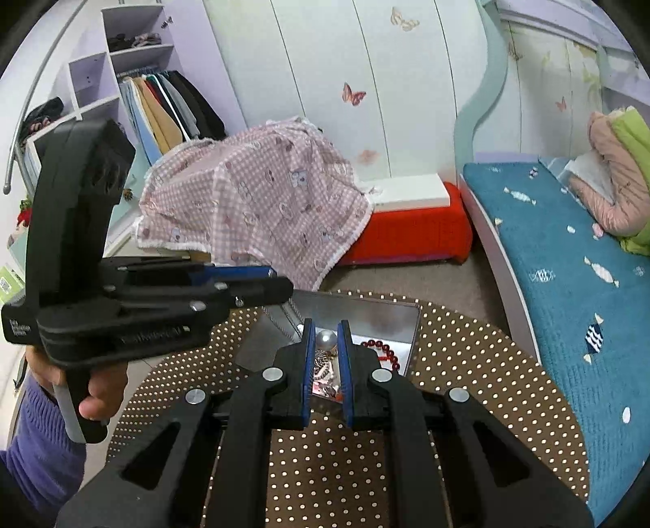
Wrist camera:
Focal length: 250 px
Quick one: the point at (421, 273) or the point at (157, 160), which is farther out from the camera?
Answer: That's the point at (421, 273).
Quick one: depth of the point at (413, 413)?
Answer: About 6.1 cm from the camera.
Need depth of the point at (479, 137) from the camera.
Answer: About 101.0 cm.
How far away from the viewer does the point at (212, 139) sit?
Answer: 111.9 cm or so.
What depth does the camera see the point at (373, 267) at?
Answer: Depth: 137.1 cm.
